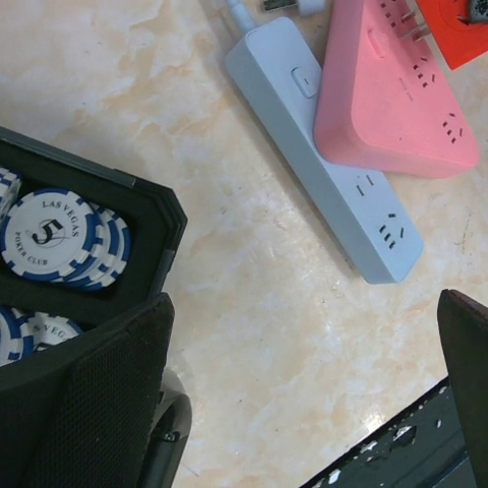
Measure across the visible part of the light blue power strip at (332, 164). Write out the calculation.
Actual span ≈ 17.2 cm
Endpoints: (251, 30), (402, 280)
Span in the image = √((402 − 251)² + (280 − 30)²) = 292 px
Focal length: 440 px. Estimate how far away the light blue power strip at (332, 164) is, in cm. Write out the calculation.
Distance from the camera = focal length × actual span / span in the image = 440 × 17.2 / 292 = 25.9 cm
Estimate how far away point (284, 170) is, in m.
0.28
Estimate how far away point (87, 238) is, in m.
0.18
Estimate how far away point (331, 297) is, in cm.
30.3
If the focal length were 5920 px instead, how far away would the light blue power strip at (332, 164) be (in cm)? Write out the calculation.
Distance from the camera = focal length × actual span / span in the image = 5920 × 17.2 / 292 = 348.7 cm
